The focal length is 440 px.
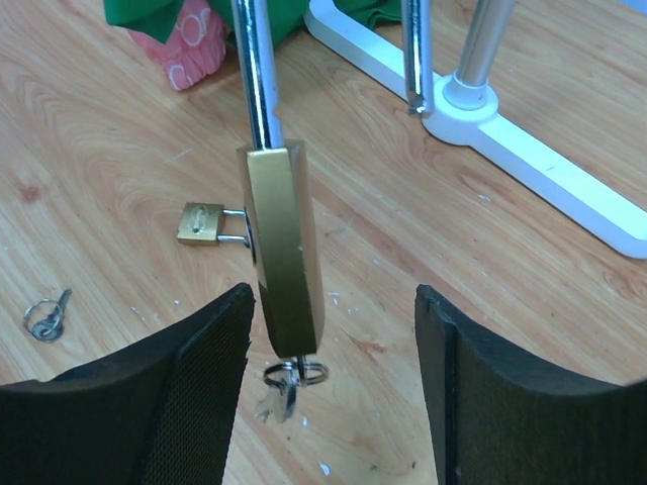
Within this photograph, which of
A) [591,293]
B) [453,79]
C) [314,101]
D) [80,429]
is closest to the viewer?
[80,429]

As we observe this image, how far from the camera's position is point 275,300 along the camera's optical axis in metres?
0.096

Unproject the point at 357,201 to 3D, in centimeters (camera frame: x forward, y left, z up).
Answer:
(32.1, -2.6, 3.0)

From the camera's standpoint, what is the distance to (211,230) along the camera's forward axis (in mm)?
293

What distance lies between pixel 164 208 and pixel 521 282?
0.254 metres

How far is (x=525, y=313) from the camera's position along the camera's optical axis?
27.6 cm

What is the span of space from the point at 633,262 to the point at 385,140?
20.5cm

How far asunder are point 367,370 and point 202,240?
5.33 inches

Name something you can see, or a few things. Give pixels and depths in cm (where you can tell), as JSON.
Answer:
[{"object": "clothes rack", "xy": [553, 182], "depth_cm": 30.6}, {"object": "key ring", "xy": [291, 375]}]

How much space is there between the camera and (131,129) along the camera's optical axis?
355mm

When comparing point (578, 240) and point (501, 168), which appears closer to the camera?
point (578, 240)

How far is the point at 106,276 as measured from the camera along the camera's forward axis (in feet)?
0.945

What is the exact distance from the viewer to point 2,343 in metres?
0.266

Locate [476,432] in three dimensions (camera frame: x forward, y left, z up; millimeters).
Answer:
(75, -27, -34)

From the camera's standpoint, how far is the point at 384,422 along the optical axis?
242 mm

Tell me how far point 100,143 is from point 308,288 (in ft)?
1.035

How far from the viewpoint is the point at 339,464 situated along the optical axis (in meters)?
0.232
